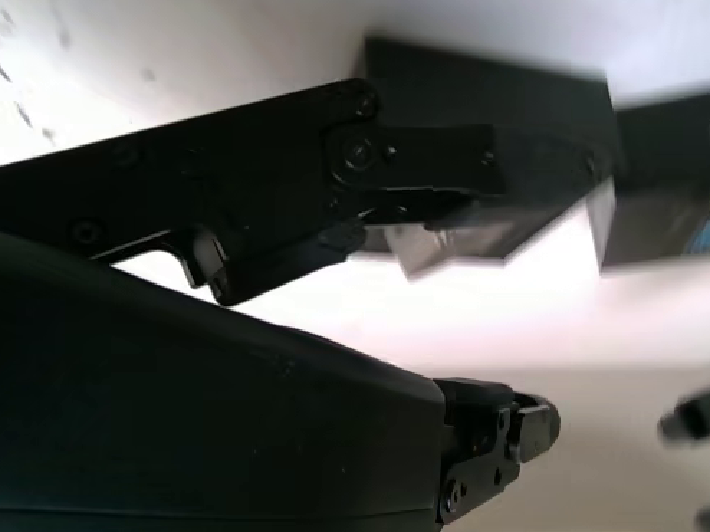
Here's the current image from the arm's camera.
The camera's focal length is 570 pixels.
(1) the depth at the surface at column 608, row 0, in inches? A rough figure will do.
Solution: Looks like 6 inches.
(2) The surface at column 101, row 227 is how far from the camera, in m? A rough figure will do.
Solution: About 0.07 metres from the camera.
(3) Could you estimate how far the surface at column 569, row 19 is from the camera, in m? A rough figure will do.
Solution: Depth: 0.16 metres.
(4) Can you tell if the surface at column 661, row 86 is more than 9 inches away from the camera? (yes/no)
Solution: no
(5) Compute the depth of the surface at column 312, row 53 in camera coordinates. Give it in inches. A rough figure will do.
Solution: 7 inches from the camera.
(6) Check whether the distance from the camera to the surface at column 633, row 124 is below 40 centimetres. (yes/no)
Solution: yes
